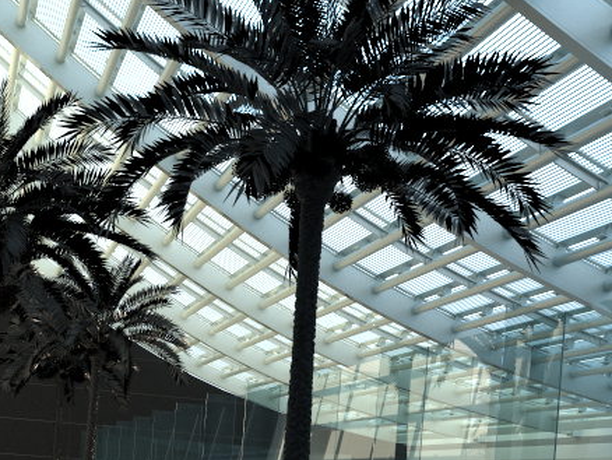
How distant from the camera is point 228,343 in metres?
36.8

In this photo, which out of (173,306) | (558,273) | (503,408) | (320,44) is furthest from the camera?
(173,306)

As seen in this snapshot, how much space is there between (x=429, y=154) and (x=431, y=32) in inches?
52.7

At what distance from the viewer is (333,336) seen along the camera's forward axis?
30.6 metres

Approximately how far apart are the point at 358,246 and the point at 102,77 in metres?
5.70

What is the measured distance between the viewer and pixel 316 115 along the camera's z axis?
1175 cm

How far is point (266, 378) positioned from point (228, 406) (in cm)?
1984

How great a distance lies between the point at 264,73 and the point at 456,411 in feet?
12.8

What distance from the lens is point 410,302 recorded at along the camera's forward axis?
2563 centimetres

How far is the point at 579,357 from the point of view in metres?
9.49

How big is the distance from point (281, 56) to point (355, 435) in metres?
4.63

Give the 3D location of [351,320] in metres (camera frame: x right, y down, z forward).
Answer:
(1.06, 2.09, 28.55)

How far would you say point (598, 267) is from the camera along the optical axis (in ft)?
66.9

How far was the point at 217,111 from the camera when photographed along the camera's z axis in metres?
12.9

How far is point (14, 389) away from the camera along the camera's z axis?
40.0 m

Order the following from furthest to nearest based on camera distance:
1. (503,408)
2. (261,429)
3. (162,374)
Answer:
(162,374), (261,429), (503,408)

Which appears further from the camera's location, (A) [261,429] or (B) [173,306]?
(B) [173,306]

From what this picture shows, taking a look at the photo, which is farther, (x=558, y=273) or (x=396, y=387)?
(x=558, y=273)

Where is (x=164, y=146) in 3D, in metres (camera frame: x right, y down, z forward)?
(-1.52, -0.87, 13.47)

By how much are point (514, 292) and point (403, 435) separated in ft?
37.0

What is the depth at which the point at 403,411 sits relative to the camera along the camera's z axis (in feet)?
40.3

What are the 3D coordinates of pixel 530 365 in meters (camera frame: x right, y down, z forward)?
(1.77, 1.06, 9.67)
